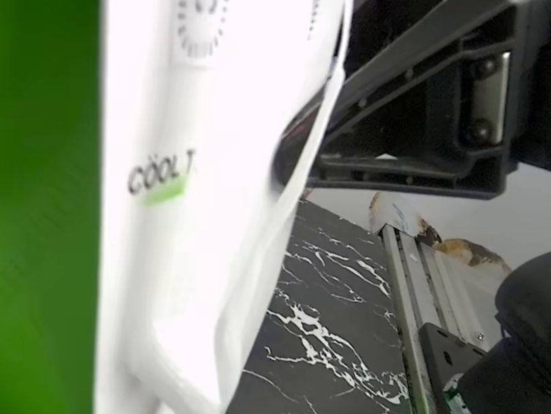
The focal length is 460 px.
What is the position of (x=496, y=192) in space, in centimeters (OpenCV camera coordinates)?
(7.0, -0.4, 18.4)

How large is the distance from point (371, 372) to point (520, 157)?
26.7cm

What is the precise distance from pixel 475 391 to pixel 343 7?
0.34 m

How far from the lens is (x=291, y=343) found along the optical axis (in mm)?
388

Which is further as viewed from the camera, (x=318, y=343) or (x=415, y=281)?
(x=415, y=281)

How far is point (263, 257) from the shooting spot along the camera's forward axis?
0.485 feet

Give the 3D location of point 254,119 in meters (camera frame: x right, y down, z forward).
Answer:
(-0.006, -0.020, 0.118)

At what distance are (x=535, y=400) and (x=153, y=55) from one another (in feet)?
1.26

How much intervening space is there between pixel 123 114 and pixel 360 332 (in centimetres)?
40.7

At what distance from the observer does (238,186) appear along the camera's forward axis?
120 mm

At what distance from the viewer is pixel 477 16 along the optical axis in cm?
16.4

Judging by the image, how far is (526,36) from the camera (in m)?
0.17

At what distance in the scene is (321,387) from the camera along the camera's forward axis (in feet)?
1.20

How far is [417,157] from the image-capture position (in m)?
0.19

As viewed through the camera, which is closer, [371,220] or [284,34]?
[284,34]

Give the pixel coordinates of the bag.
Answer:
(64, 191)

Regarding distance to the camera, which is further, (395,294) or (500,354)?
(395,294)

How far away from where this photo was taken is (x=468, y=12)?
0.17 m
